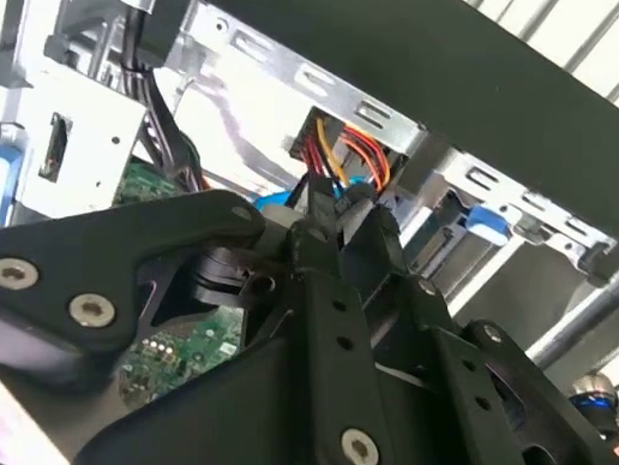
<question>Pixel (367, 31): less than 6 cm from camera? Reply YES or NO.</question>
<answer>NO</answer>
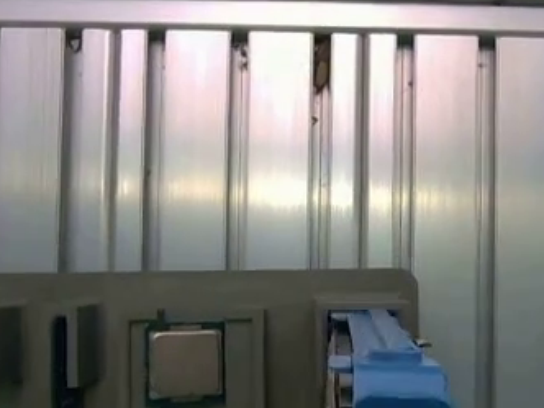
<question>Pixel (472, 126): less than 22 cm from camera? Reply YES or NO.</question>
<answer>NO</answer>
